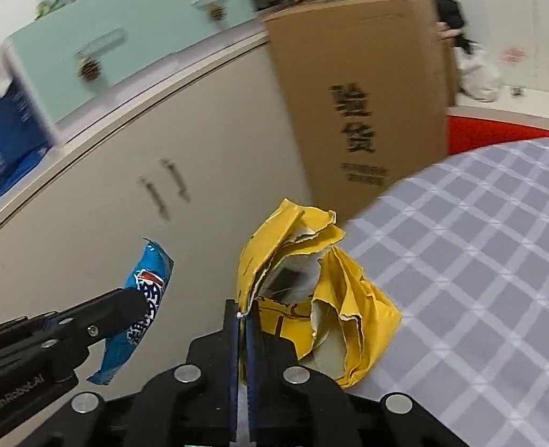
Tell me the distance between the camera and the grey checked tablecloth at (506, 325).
approximately 6.3 inches
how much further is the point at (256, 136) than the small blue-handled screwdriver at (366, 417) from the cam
can't see any small blue-handled screwdriver
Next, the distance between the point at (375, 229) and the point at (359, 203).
approximately 34.1 inches
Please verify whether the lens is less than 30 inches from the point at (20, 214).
yes
